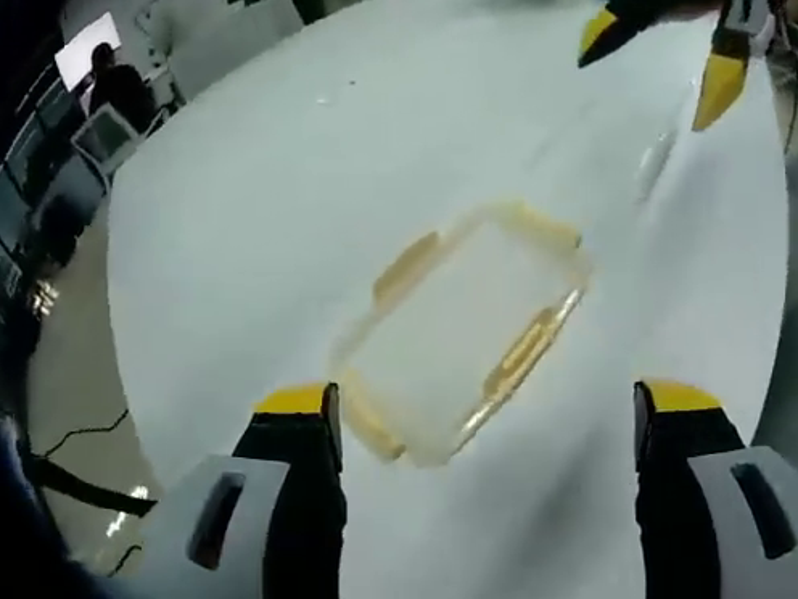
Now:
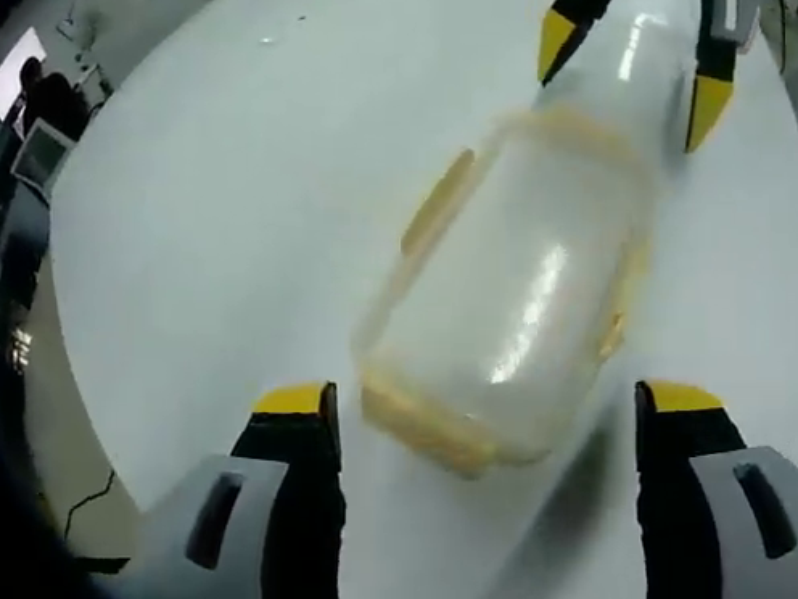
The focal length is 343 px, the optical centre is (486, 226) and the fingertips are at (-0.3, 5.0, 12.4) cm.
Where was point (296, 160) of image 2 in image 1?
[322, 212]
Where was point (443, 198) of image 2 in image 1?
[409, 264]
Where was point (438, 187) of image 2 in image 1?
[403, 256]
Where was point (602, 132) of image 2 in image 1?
[554, 227]
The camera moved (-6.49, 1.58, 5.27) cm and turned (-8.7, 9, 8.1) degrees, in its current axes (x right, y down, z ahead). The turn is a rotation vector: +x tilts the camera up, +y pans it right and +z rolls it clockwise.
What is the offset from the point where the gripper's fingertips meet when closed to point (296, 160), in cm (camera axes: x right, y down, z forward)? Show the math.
In image 1: (322, 212)
Lens distortion: too large to triangulate
Estimated depth ≈ 20.7 cm
Right of the camera ≈ -13.1 cm
Down from the camera ≈ -4.6 cm
From the fingertips = (right, down, depth) - fingertips = (-13.1, -4.6, 20.7) - (-0.3, 5.0, 12.4) = (-12.8, -9.6, 8.3) cm
Is that point where the fingertips would close? no
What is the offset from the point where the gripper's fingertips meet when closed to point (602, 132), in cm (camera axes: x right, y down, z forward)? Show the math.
In image 1: (554, 227)
Lens distortion: small
Corrected for the turn = (554, 227) rotated by (8.7, -9, -8.1) degrees = (496, 169)
Disparity in x = 496 - 602 = -106 px
Pixels from centre = 496 - 486 = 10 px
Depth = (focal length · move right - pixels from centre · move ahead) / disparity = (343 · (-6.49) - 10 · 5.27) / (-106) = (-2226.07 - 52.7) / (-106) = -2278.77 / (-106) = 21.5 cm
Right of the camera ≈ 7.8 cm
Down from the camera ≈ -6.3 cm
From the fingertips = (right, down, depth) - fingertips = (7.8, -6.3, 21.5) - (-0.3, 5.0, 12.4) = (8.1, -11.3, 9.1) cm
Is that point where the fingertips would close? no
